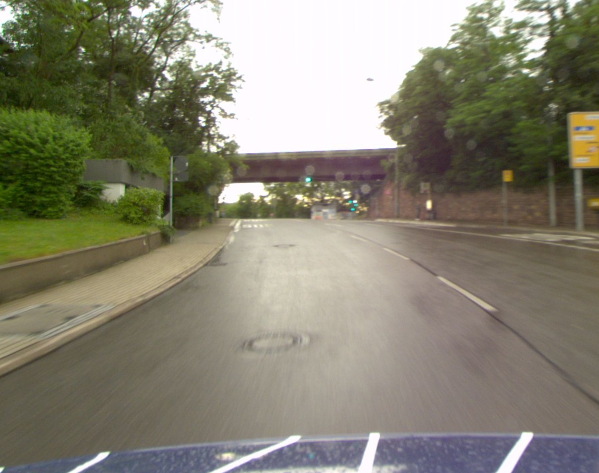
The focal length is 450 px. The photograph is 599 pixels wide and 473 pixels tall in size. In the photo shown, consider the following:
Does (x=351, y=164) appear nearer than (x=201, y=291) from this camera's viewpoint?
No

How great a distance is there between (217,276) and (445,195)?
96.7 feet

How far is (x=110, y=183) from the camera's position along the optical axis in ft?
63.9

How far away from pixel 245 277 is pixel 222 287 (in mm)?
1154

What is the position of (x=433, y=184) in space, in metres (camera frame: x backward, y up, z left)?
(-39.97, 4.80, -12.56)

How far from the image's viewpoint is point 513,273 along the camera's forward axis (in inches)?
371

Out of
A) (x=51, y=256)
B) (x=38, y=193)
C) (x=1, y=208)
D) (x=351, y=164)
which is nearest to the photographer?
(x=51, y=256)

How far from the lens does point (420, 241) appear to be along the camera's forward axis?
17672mm

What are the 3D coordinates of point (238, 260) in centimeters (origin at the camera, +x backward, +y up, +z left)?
(-1435, -71, 169)

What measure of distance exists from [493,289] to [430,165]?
34.5m

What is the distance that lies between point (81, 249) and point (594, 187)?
2115 centimetres

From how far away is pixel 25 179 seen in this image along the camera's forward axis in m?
15.0

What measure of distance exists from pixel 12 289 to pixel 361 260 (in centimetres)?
799

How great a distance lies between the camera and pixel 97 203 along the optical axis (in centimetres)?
1775

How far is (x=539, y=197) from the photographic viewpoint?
79.2ft

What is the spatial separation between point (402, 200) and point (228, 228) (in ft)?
79.9

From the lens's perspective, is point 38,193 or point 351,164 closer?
point 38,193

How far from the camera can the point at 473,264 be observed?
1095cm

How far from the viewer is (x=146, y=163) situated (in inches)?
808

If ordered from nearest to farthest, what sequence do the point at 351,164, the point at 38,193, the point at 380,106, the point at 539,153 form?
the point at 38,193, the point at 539,153, the point at 380,106, the point at 351,164

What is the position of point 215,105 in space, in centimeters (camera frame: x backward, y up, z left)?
(-4117, 1160, 700)

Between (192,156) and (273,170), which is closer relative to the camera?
(192,156)

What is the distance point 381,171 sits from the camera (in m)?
59.9
